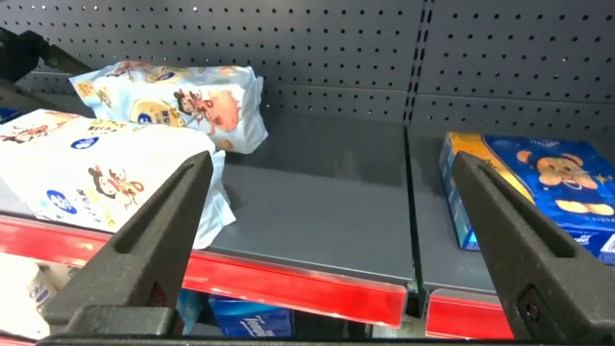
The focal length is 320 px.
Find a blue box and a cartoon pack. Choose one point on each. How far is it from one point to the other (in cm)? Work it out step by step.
Blue box: pixel (248, 320), depth ≈ 60.0 cm
Cartoon pack: pixel (555, 169), depth ≈ 33.5 cm
Gap across the image ≈ 47.3 cm
Depth gap = 60.0 - 33.5 = 26.5 cm
Straight-line distance = √(gap across the image² + depth gap²) = √(47.3² + 26.5²) = 54.2 cm
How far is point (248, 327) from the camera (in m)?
0.618
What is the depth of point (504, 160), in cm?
34.4
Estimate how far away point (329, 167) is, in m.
0.424
